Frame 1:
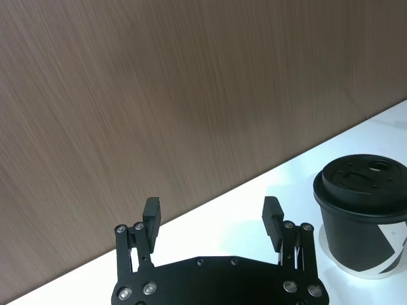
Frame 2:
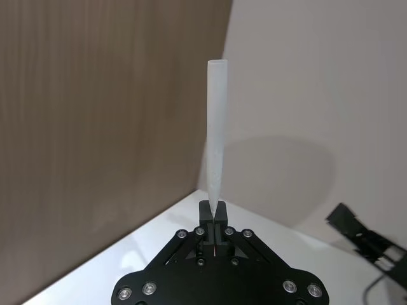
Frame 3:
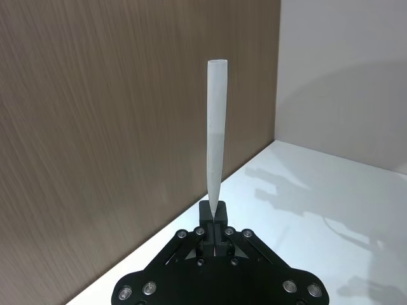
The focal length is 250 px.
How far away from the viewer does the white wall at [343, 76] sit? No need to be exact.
0.55 m
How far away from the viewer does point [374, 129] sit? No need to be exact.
0.56 m
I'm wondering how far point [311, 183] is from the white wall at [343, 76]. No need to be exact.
0.25 m
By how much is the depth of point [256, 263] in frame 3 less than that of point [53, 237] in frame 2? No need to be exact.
0.25 m
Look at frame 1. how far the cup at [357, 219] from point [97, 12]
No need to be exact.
0.35 m
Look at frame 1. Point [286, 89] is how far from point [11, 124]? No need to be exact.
0.41 m
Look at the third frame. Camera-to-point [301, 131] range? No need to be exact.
0.68 m
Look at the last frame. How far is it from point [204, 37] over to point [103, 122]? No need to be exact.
0.23 m
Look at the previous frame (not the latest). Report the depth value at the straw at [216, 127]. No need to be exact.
0.16 m
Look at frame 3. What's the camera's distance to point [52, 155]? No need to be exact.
0.30 m
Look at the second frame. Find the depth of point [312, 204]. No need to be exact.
0.63 m
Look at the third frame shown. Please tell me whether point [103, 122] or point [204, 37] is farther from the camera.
point [204, 37]
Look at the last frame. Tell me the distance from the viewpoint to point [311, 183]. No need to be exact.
0.56 m
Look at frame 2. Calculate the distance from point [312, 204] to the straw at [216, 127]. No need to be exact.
0.56 m
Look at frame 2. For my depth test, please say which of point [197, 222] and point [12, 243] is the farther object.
point [197, 222]
